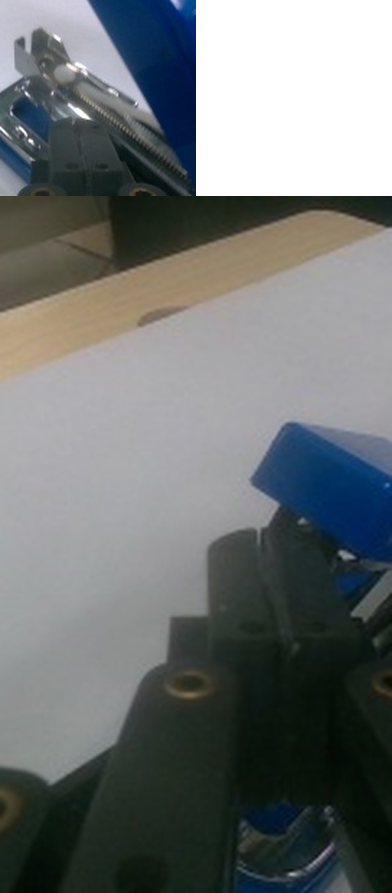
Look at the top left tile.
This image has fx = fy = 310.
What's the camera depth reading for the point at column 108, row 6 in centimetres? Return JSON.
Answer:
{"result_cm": 7.9}
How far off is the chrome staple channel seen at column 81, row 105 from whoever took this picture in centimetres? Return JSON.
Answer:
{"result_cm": 10.5}
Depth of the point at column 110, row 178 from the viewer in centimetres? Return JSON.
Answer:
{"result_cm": 7.1}
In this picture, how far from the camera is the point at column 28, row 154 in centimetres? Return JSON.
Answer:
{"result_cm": 11.5}
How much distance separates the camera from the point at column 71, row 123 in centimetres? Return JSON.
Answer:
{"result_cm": 10.2}
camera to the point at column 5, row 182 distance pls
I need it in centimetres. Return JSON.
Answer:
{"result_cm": 12.1}
